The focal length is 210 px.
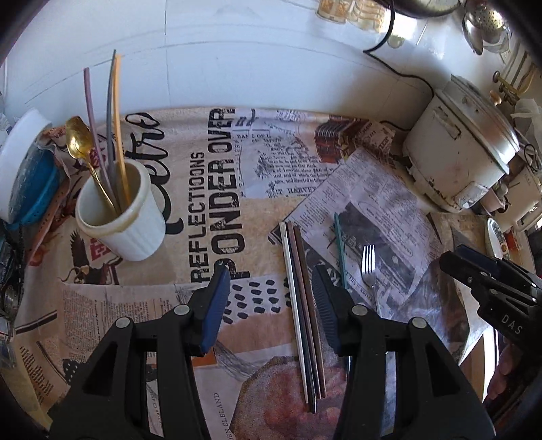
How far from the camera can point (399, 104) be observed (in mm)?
366

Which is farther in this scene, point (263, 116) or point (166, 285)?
point (263, 116)

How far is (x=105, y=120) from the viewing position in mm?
247

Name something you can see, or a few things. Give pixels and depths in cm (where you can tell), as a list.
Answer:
- gold spoon [80, 140]
- white ribbed cup [124, 217]: 14.7 cm

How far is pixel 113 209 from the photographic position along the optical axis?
0.184 m

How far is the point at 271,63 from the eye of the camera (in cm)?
26.6

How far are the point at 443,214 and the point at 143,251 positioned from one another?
551mm

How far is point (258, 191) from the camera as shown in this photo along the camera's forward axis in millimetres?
301

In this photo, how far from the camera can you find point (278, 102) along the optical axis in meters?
0.337

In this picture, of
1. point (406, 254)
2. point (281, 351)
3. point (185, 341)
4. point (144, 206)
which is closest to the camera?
point (185, 341)

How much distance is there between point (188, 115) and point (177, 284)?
25.2 cm

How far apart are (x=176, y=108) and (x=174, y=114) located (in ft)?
0.036

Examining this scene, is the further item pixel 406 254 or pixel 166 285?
pixel 406 254

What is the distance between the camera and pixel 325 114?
356mm

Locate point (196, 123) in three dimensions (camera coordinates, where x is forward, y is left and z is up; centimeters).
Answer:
(31.2, 12.7, 16.1)

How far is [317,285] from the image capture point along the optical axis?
0.106 meters

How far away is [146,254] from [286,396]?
233mm

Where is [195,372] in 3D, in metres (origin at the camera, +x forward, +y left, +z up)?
(0.169, 0.082, -0.168)
